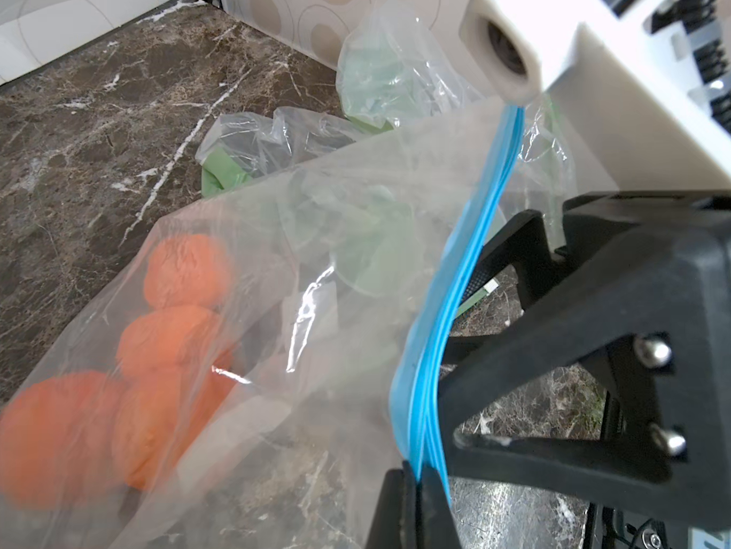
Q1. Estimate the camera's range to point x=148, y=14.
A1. Maybe 21.6 in.

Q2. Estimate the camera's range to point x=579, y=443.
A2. Maybe 3.6 in.

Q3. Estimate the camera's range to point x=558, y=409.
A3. Maybe 12.8 in.

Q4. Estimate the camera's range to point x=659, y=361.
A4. Maybe 2.8 in.

